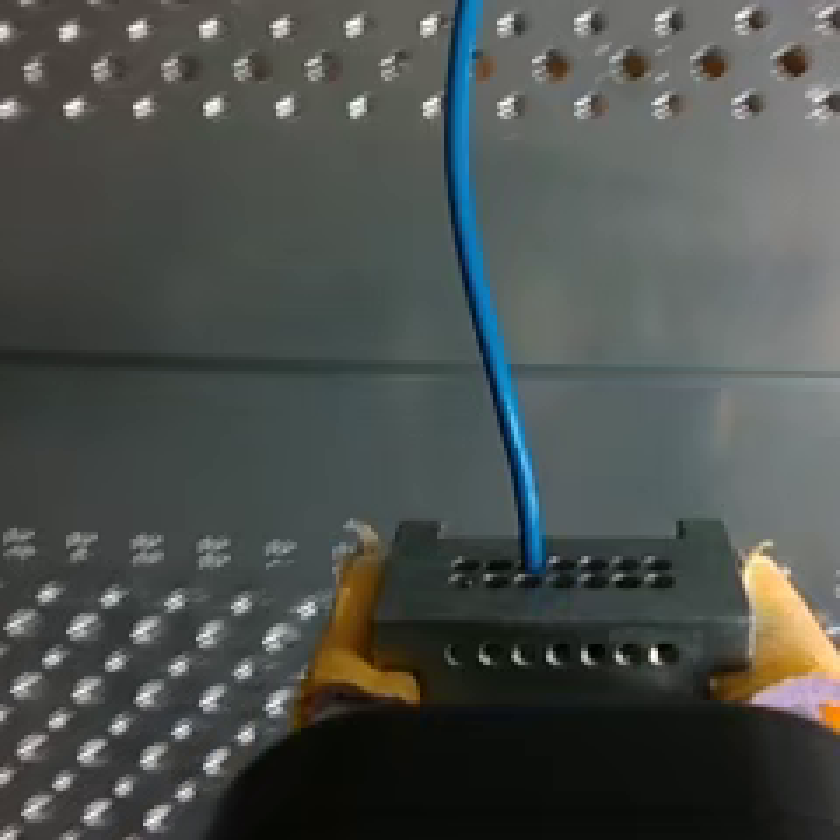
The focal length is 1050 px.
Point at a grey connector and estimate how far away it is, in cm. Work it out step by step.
Location: (561, 593)
Opposite edges: (375, 613), (746, 608)
Size in pixels = √((746 − 375)² + (613 − 608)²) = 371 px
Actual size ≈ 4.1 cm
Distance from the camera = focal length × actual size ÷ size in pixels = 1050 × 4.1 ÷ 371 = 11.6 cm
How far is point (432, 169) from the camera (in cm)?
27.9
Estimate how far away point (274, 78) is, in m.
0.280
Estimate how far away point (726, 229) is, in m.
0.272
